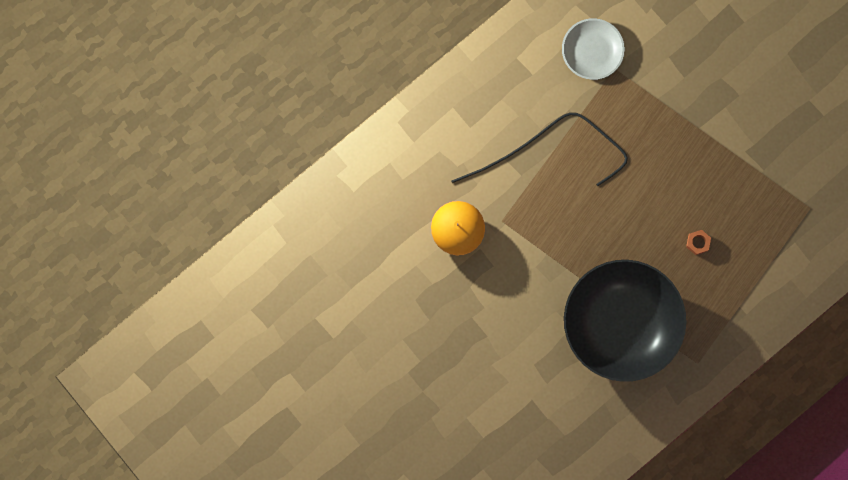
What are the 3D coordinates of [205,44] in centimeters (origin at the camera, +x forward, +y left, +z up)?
(368.9, 45.1, 40.4)

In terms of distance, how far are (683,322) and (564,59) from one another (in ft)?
1.429

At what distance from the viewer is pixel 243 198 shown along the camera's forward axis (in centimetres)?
364.7

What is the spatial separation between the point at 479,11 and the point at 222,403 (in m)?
1.312

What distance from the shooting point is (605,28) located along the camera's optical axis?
270.2 centimetres

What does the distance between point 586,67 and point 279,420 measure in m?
0.703

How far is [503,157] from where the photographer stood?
8.820 feet

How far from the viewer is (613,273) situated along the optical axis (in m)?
2.639

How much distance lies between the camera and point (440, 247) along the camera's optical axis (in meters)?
2.636

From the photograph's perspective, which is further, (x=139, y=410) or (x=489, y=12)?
(x=489, y=12)

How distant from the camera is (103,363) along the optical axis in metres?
2.674

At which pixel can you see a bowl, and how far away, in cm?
[593,48], 270.5 cm

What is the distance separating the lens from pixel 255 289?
8.795 ft

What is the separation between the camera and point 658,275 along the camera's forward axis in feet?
8.579

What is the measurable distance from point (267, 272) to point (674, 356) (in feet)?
2.025

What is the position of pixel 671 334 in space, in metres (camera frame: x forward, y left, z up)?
(2.625, -0.364, -0.139)

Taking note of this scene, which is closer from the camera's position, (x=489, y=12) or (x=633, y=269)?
(x=633, y=269)
